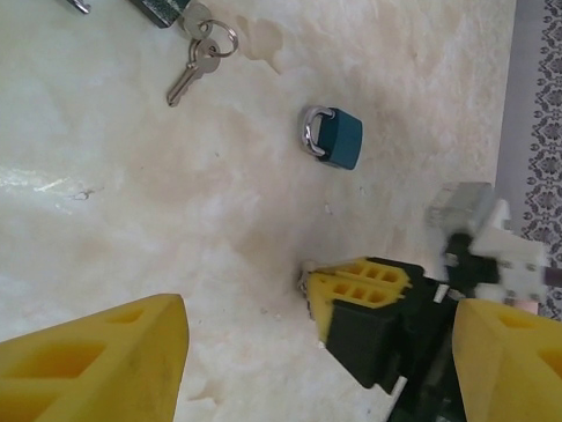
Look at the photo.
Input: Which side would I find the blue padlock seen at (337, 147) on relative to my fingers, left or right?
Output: right
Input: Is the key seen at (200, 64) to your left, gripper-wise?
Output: yep
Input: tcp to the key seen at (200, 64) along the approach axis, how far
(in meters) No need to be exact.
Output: approximately 0.15 m
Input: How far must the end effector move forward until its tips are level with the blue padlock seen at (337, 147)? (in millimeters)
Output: approximately 205 mm
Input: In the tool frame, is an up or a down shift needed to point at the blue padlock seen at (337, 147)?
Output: down
